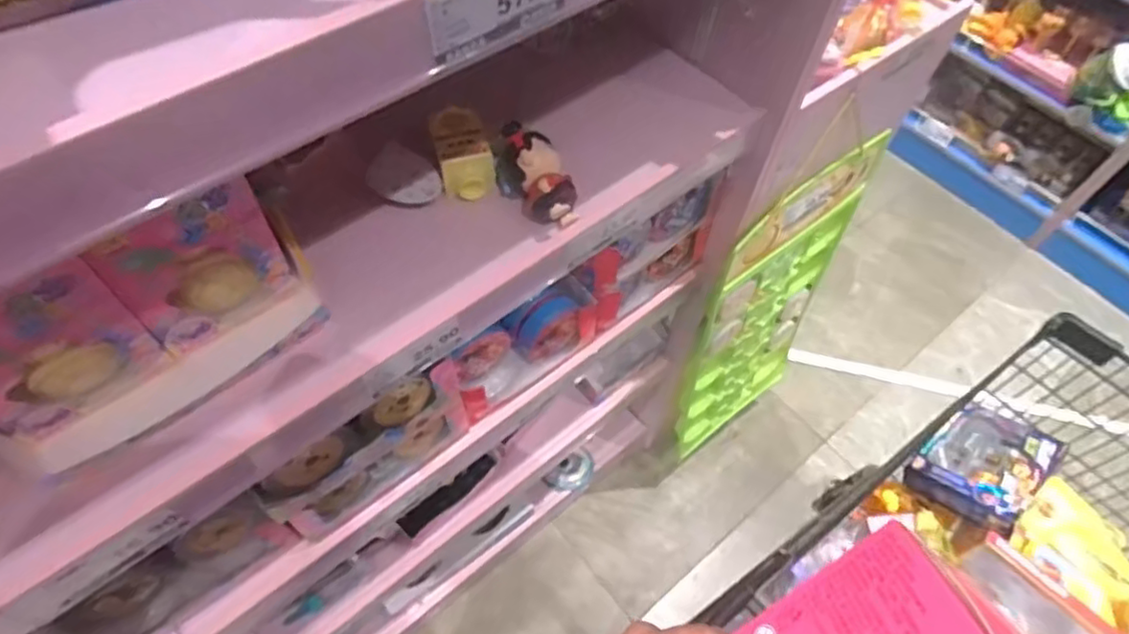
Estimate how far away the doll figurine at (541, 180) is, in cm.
60.6
